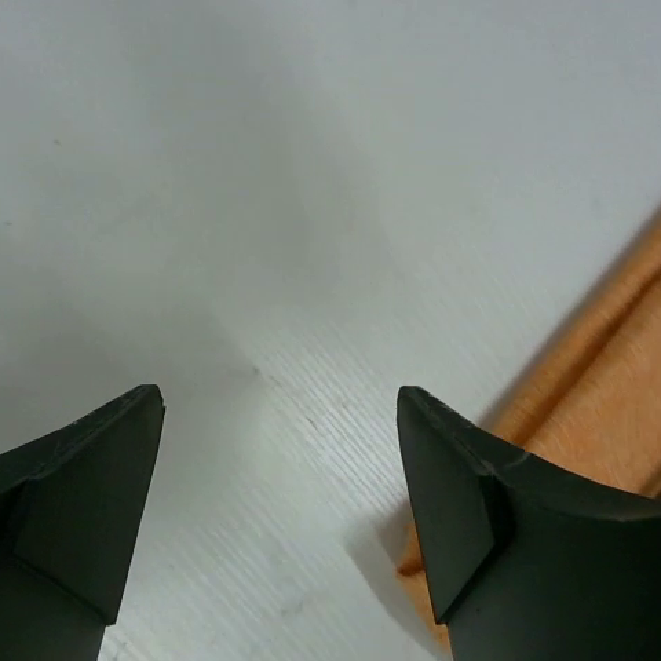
Euclidean distance, fingertips → the orange woven cloth seen at (614, 405) (mm)? Reply in plain English. Answer: My estimate: 169 mm.
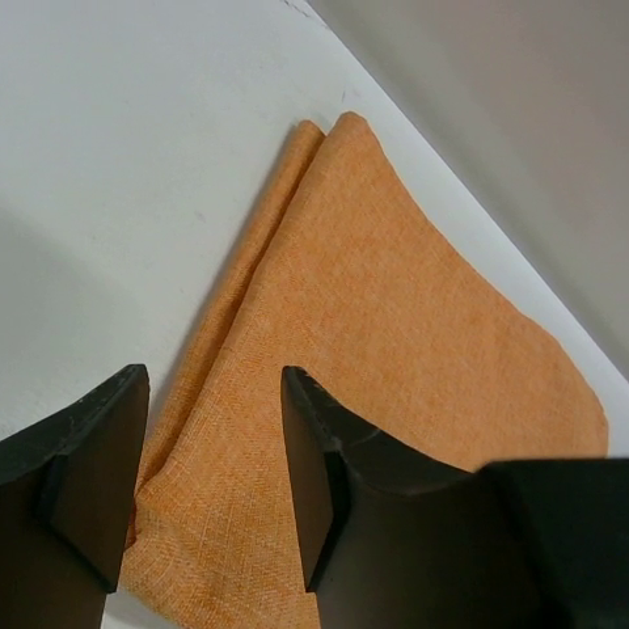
Euclidean distance, fingertips → the orange woven cloth seen at (345, 287) (mm)? Reply in plain English. Answer: My estimate: 233 mm.
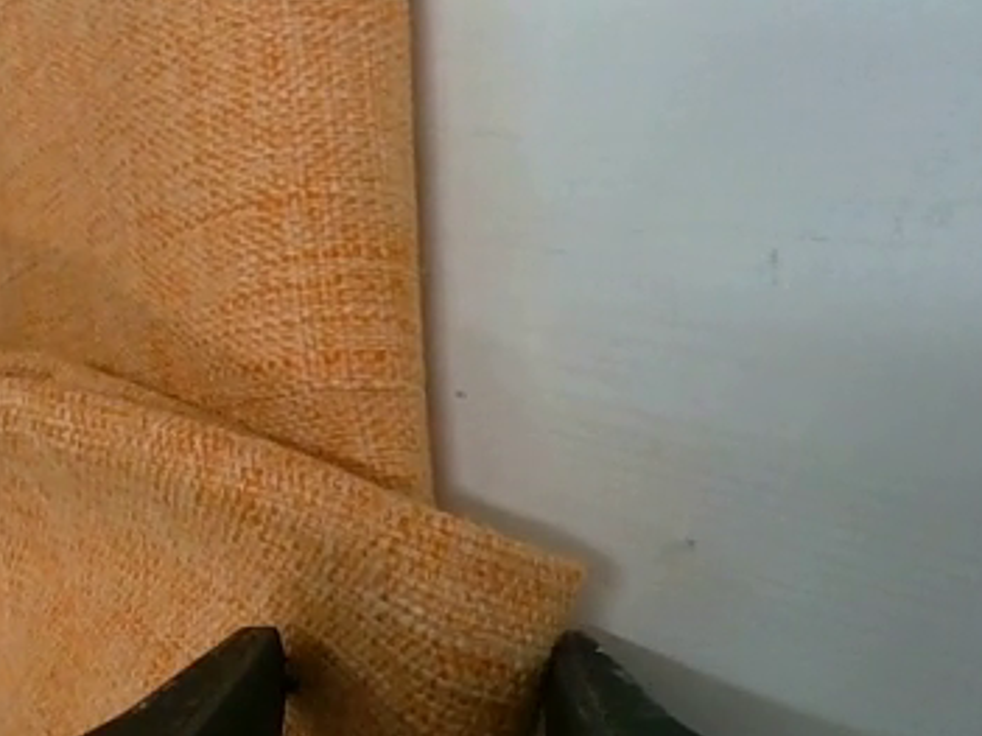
Euclidean distance, fingertips → the orange woven cloth seen at (107, 401) (mm)? Reply in plain English. Answer: My estimate: 65 mm.
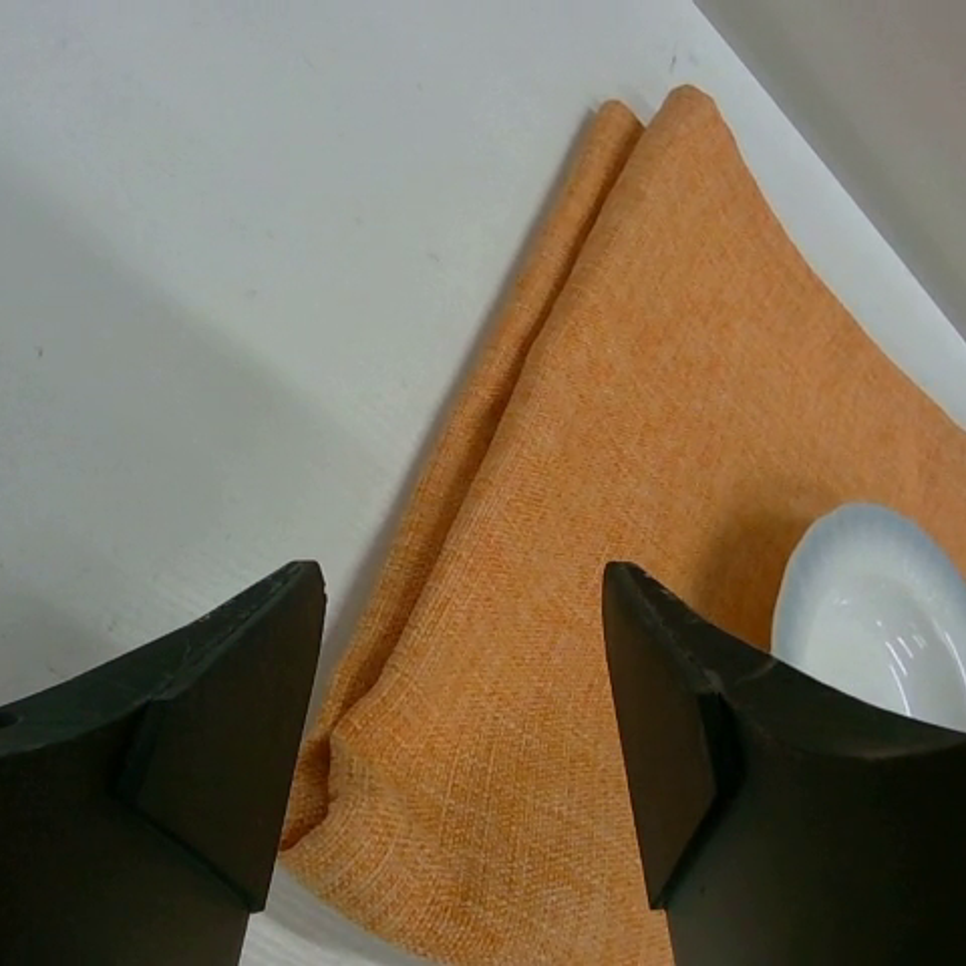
Euclidean distance, fingertips → the orange woven cloth seen at (675, 401) (mm)? Reply in plain English. Answer: My estimate: 205 mm.
